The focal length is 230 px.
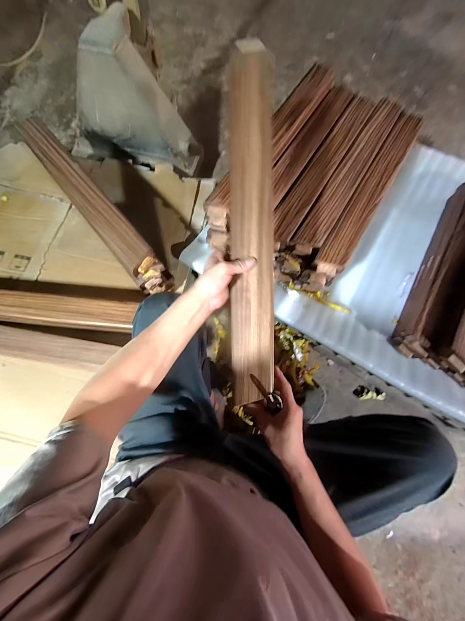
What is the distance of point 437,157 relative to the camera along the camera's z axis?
3.173 ft

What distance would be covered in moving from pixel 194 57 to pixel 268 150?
5.292 feet

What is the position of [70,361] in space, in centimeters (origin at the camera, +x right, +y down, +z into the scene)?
(-46.2, 14.6, 66.9)

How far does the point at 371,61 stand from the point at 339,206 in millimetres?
1686

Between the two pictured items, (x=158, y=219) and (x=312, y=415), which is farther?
(x=158, y=219)

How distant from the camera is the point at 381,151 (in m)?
0.727

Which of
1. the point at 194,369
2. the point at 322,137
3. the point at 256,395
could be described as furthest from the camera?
the point at 322,137

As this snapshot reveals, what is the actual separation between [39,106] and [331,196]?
1704mm

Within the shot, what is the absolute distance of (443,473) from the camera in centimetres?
40.9

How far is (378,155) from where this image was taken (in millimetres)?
722

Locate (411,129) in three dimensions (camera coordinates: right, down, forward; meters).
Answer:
(0.588, -0.593, 0.771)

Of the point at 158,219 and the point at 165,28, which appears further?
the point at 165,28

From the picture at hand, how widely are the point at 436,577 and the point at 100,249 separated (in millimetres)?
1529

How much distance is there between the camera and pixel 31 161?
38.89 inches

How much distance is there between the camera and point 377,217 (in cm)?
89.2

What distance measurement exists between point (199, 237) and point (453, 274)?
2.589 feet

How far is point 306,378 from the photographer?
85.0 cm

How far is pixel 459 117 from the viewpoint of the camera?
1440 mm

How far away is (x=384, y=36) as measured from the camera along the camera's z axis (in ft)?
5.094

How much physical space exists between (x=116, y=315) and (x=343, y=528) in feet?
2.184

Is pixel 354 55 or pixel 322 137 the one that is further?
pixel 354 55

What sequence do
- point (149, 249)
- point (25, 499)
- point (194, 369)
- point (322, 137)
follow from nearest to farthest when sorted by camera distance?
point (25, 499) → point (194, 369) → point (149, 249) → point (322, 137)

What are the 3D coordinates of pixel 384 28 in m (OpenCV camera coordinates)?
(1.021, -1.889, 1.574)
